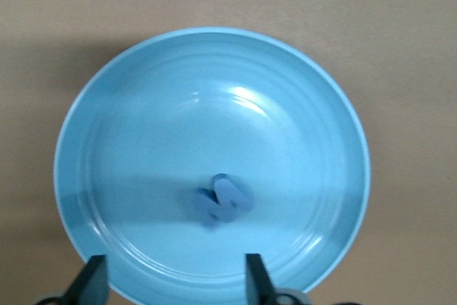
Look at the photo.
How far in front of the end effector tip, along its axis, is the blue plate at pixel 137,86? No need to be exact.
2 inches
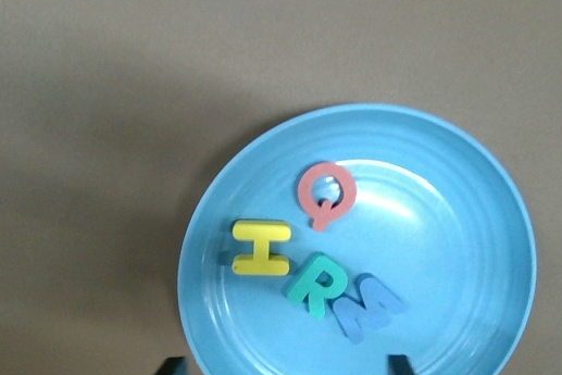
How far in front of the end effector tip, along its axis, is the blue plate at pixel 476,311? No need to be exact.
3 inches
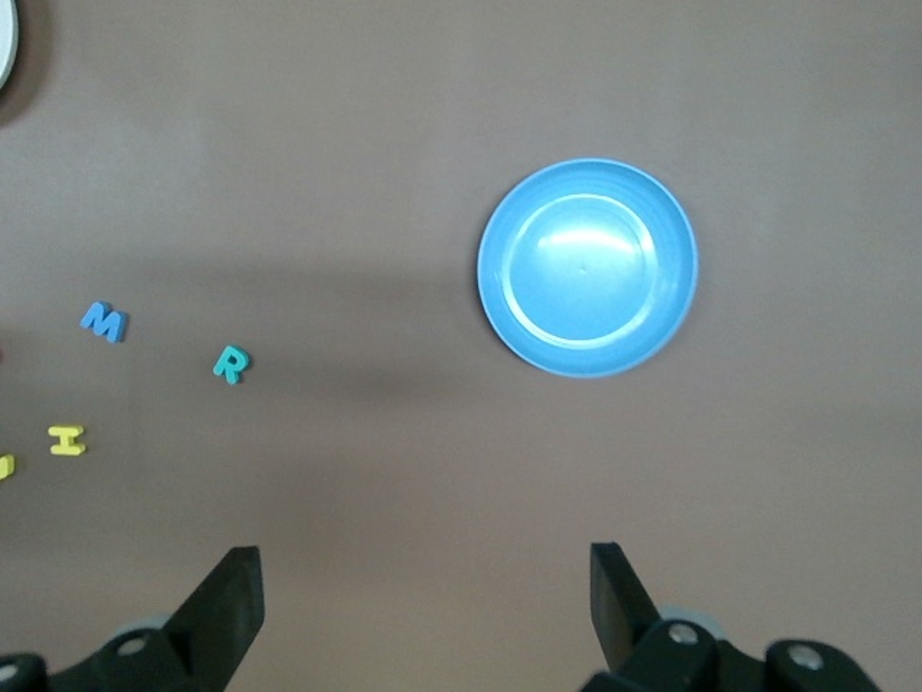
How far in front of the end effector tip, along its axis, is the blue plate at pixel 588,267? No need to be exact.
15 inches
